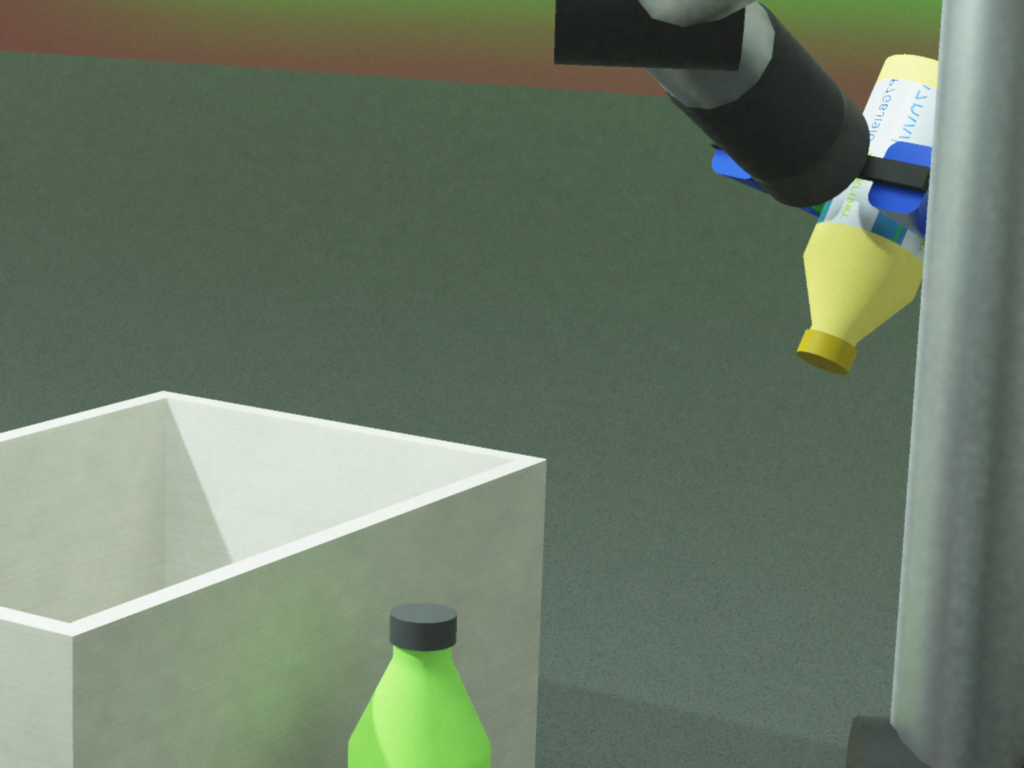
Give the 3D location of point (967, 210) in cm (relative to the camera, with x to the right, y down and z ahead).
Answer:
(17.0, -6.5, 93.3)

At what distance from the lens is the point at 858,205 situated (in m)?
1.33

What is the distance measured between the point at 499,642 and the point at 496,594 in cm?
2.8

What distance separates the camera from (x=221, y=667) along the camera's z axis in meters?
1.10

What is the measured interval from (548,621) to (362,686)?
58.2cm

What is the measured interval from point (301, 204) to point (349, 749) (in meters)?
2.68

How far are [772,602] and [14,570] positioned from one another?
0.68 metres

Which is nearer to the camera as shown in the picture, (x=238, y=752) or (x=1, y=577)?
(x=238, y=752)

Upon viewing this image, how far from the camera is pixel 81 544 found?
139.9 centimetres

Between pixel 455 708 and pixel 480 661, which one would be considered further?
pixel 480 661

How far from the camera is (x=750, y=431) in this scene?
2.39 meters

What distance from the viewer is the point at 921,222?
129.8 cm

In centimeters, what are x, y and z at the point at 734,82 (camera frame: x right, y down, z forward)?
(10.5, -14.2, 118.1)

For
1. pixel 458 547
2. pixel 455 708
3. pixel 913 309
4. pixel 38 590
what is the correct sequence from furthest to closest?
pixel 913 309 → pixel 38 590 → pixel 458 547 → pixel 455 708

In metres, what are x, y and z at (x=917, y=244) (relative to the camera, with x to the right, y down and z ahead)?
(0.216, -0.074, 1.332)

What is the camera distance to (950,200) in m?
0.94

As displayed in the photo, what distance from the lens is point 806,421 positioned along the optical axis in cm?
243.6

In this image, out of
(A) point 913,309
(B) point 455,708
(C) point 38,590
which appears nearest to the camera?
(B) point 455,708

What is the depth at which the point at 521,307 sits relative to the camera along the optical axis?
298.3cm

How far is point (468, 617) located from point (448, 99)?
4.14 meters

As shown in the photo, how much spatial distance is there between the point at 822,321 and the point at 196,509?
1.248 ft

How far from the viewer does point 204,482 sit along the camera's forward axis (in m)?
1.44
